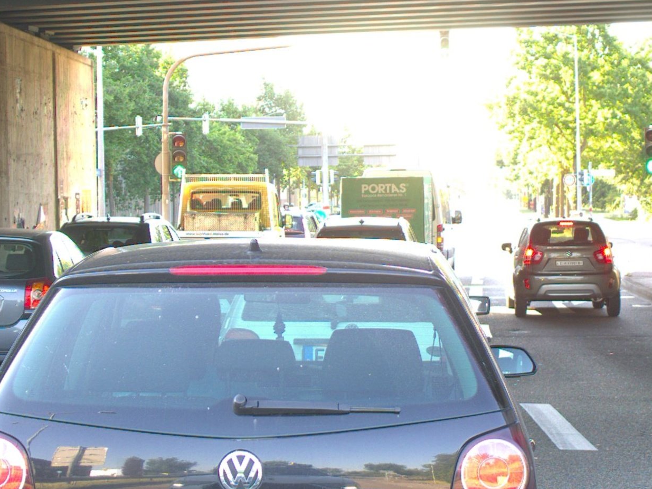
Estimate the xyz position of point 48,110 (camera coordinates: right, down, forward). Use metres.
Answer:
(-5.00, -2.40, 32.50)

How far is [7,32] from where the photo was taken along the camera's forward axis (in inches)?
1190

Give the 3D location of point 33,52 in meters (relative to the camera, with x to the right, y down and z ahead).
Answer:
(-5.12, -3.34, 31.61)

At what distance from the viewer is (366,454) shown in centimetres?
443

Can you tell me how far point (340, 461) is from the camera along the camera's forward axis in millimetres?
4398

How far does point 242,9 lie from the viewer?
105ft

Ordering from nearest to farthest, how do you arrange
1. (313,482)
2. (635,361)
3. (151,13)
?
(313,482) < (635,361) < (151,13)

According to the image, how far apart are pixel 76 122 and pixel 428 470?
1222 inches

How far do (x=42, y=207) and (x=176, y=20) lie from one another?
14.3 feet

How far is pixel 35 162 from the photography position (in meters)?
31.4

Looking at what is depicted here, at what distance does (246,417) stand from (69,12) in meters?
27.9

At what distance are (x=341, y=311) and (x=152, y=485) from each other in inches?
25.8

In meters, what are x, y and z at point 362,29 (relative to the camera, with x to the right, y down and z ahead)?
(0.72, -4.25, 35.97)

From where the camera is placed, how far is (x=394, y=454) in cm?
442

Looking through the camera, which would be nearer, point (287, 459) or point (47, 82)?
point (287, 459)

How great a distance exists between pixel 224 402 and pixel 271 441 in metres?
0.34

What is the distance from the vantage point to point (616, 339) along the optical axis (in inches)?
926

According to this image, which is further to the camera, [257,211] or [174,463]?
[257,211]

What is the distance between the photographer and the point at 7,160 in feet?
99.4

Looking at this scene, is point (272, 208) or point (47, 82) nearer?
point (47, 82)

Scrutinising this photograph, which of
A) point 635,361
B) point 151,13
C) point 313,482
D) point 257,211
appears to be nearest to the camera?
point 313,482

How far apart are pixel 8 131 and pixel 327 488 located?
26.5 meters

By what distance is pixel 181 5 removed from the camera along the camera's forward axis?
3111 centimetres
